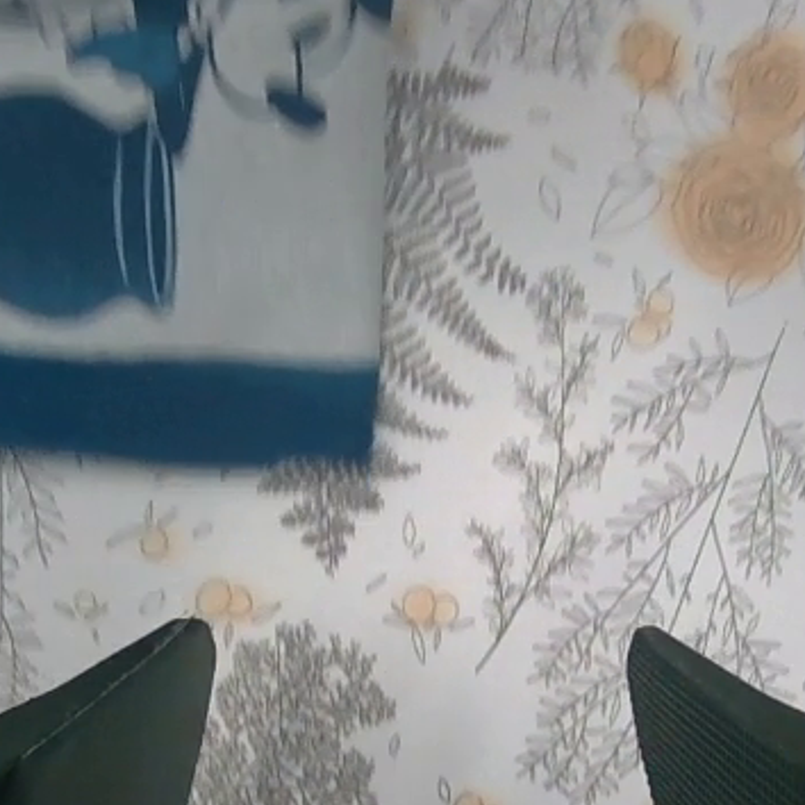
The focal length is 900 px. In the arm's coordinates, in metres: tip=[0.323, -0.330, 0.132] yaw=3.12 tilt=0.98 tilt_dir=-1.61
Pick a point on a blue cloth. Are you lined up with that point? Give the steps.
Blue cloth: at (42, 203)
Going straight down, the gripper lands at: (409, 638)
Offset right in the image ≈ -0.110 m
Offset up in the image ≈ 0.128 m
Image right, in the arm's axes = (cos(yaw), sin(yaw)) = (cos(3.12), sin(3.12)) = (-1.000, 0.022)
Image up, in the arm's axes = (-sin(yaw), cos(yaw)) = (-0.022, -1.000)
Move = offset right × image right + offset up × image up = -0.110 × (-1.000, 0.022) + 0.128 × (-0.022, -1.000) = (0.107, -0.130) m
Goal = tip + move = (0.323, -0.330) + (0.107, -0.130) = (0.430, -0.460) m
Length of the move = √(0.107² + (-0.130)²) = 0.168 m
Lined up (within 0.02 m)? 0.168 ≥ 0.02, so no
